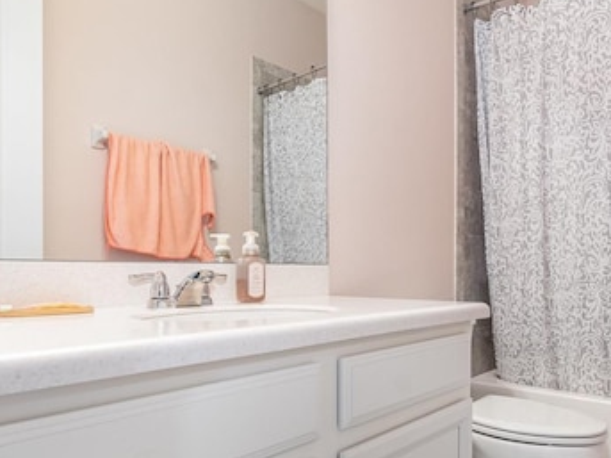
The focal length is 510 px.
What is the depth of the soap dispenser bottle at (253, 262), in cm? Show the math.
Edges: (251, 230), (250, 303)
Real size ≈ 19.2 cm
Size in pixels = sqrt((251 - 250)^2 + (303 - 230)^2) = 73 px
Depth = focal length * real size / size in pixels = 510 * 19.2 / 73 = 134.1 cm
